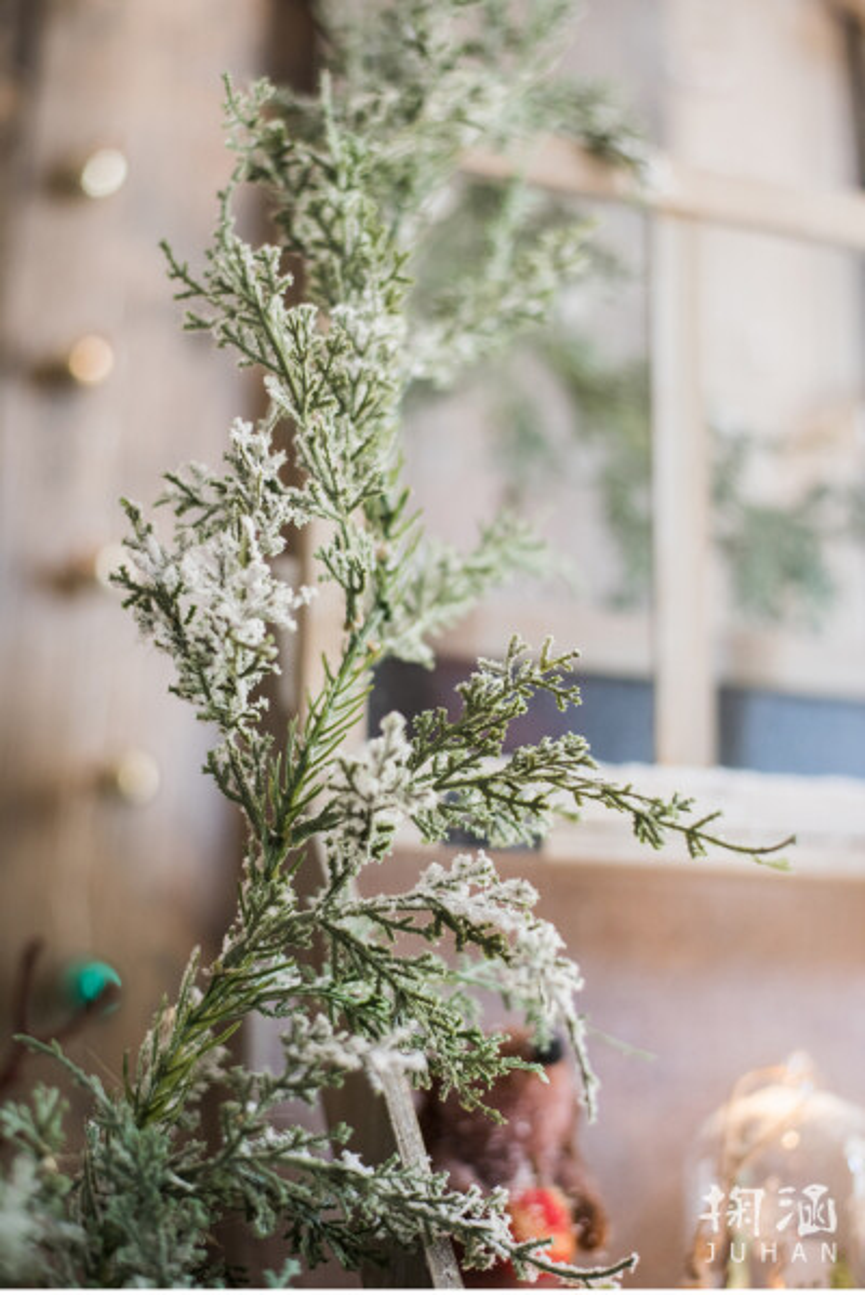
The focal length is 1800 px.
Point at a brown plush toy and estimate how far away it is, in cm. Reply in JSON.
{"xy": [524, 1153], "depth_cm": 87.3}
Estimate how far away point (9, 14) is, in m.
1.122
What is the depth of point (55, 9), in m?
1.118
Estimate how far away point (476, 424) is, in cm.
115.1
